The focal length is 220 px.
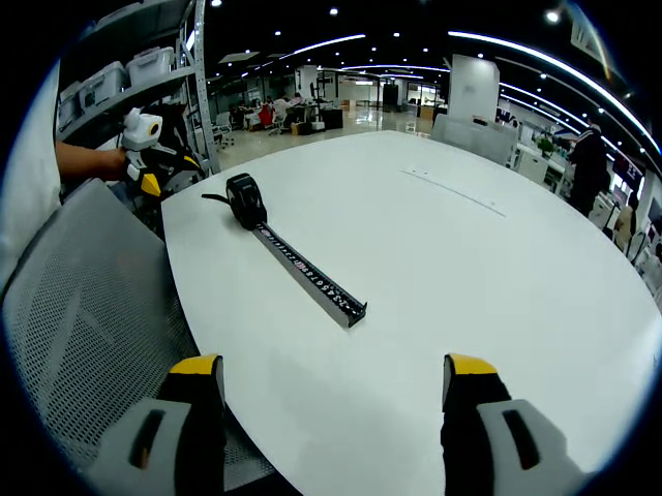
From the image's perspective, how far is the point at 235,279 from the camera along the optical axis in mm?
268

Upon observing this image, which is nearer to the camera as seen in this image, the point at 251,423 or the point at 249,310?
the point at 251,423

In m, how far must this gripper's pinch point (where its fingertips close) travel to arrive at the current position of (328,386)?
0.071

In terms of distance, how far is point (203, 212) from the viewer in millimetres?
415

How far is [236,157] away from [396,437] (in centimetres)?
383.5

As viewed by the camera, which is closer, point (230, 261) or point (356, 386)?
point (356, 386)

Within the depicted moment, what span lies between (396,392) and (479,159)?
0.975 m

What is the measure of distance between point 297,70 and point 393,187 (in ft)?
21.379

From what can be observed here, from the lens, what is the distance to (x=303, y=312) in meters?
0.231

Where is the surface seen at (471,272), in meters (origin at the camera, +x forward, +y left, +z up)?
(0.265, -0.192, -0.023)

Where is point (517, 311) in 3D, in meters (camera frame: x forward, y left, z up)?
(0.208, -0.242, -0.074)

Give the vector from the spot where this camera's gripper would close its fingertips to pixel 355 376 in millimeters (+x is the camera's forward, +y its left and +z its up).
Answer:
(51, -14, -48)

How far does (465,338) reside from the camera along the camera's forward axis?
0.640ft

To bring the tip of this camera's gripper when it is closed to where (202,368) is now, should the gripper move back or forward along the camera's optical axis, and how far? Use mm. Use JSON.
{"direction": "back", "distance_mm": 42}

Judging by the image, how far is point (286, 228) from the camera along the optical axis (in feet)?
1.142

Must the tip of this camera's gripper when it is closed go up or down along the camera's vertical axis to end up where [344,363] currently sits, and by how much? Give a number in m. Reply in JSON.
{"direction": "down", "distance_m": 0.038}

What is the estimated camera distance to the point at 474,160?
71.3cm

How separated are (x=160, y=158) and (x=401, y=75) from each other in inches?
279.60

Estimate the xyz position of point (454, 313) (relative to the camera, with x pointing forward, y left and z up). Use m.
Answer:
(0.220, -0.138, -0.066)

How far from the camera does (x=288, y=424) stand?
142 mm

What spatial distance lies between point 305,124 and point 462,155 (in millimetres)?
3934

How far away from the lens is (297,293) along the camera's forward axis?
0.822 ft

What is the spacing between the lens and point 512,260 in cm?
27.9

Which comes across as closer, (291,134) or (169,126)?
(169,126)

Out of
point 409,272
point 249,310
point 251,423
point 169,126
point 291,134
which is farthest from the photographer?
point 291,134

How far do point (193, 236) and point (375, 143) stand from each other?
743 mm

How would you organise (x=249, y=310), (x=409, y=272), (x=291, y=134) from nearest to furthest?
(x=249, y=310), (x=409, y=272), (x=291, y=134)
